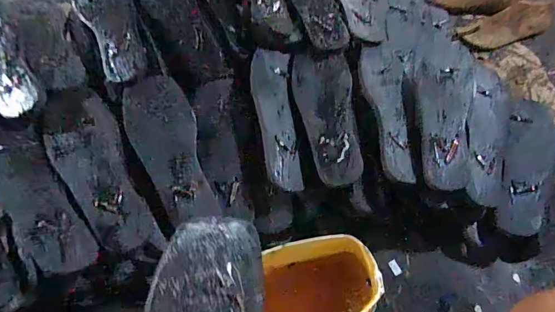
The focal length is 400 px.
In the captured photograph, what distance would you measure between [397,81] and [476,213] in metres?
0.251

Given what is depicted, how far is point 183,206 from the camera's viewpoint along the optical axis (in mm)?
599

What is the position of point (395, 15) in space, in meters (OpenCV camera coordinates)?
(0.230, -0.268, 0.762)

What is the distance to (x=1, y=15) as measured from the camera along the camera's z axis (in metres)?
0.695

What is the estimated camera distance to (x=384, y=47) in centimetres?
69.0

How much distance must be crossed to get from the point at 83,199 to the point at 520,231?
25.73 inches

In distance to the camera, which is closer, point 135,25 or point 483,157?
point 483,157

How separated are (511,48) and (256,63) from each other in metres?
0.604

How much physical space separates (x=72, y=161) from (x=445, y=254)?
22.58 inches

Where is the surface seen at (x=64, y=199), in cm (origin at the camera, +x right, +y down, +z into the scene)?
(-28.6, 6.3, 58.6)

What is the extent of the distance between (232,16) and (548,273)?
0.655m

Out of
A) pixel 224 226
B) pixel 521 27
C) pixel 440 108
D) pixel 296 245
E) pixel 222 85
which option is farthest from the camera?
pixel 521 27

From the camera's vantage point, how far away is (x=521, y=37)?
86.2cm

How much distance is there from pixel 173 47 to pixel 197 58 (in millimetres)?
40

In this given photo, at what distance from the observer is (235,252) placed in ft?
1.099

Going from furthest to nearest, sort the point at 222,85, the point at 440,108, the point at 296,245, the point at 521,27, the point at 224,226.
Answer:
the point at 521,27, the point at 222,85, the point at 440,108, the point at 296,245, the point at 224,226

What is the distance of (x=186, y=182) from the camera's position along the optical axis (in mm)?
615

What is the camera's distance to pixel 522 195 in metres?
0.581

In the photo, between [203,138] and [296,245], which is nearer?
[296,245]

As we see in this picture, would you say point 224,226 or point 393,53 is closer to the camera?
point 224,226

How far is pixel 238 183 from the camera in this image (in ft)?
2.062

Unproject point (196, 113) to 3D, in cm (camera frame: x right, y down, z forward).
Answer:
(-12.3, -6.4, 65.6)

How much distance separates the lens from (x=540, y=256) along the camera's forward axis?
0.561 m
